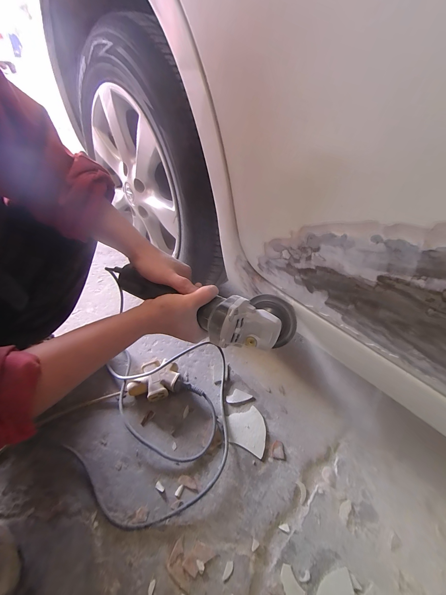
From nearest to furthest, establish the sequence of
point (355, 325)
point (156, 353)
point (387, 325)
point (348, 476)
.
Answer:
point (387, 325) → point (355, 325) → point (348, 476) → point (156, 353)

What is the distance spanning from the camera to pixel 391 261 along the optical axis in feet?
0.774

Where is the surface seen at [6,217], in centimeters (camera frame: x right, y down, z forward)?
(-33.0, -12.2, 36.9)

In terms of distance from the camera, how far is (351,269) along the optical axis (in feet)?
0.887

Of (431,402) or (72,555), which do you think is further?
(72,555)

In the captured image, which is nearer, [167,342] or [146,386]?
[146,386]

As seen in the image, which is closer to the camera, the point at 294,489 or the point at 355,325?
the point at 355,325

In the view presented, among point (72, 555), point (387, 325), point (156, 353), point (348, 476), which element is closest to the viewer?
point (387, 325)

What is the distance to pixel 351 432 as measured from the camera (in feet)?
1.703

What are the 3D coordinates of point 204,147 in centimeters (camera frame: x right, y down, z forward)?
(-2.5, -20.8, 33.7)

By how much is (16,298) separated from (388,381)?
0.558 metres

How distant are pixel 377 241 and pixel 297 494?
46.3 cm

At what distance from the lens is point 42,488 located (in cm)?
43.3

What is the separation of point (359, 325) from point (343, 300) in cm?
3.9

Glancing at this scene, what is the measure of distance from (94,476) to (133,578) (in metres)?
0.161

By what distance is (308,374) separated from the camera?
602 mm

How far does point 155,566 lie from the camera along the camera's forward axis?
0.376 metres

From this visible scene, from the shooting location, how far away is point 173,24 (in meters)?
0.283

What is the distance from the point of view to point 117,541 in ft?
1.283

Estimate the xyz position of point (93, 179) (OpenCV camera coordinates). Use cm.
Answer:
(-18.0, -16.4, 33.8)

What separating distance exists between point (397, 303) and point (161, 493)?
1.601 ft

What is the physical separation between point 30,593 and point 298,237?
62.1 cm

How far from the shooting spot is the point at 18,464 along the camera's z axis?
1.486 ft
